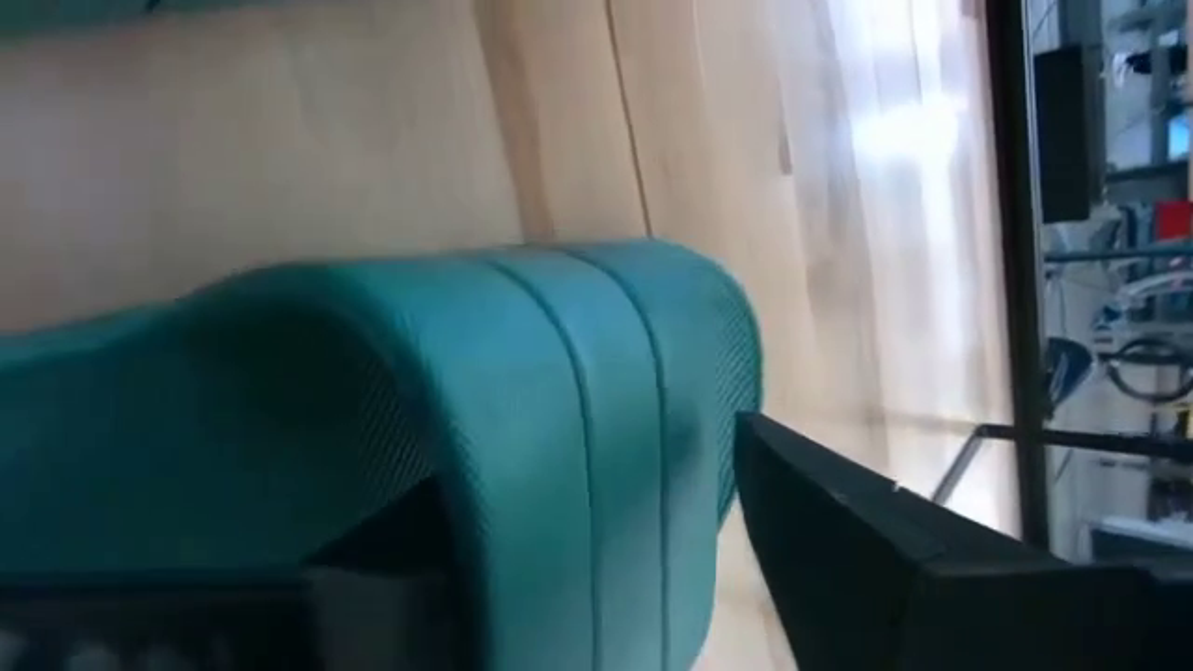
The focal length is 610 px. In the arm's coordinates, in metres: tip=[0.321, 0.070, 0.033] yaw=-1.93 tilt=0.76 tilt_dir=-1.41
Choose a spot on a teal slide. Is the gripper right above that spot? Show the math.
Teal slide: pixel (532, 379)
Going straight down, the gripper lands at: (653, 439)
Offset right in the picture ≈ -0.032 m
Offset up in the picture ≈ 0.014 m
Picture right, in the arm's axes = (cos(yaw), sin(yaw)) = (cos(-1.93), sin(-1.93)) = (-0.352, -0.936)
Picture up, in the arm's axes = (-sin(yaw), cos(yaw)) = (0.936, -0.352)
Move = offset right × picture right + offset up × picture up = -0.032 × (-0.352, -0.936) + 0.014 × (0.936, -0.352) = (0.024, 0.025) m
Target = tip + move = (0.321, 0.070) + (0.024, 0.025) = (0.345, 0.095) m
Length of the move = √(0.024² + 0.025²) = 0.035 m
Lined up (within 0.02 m)? 0.035 ≥ 0.02, so no
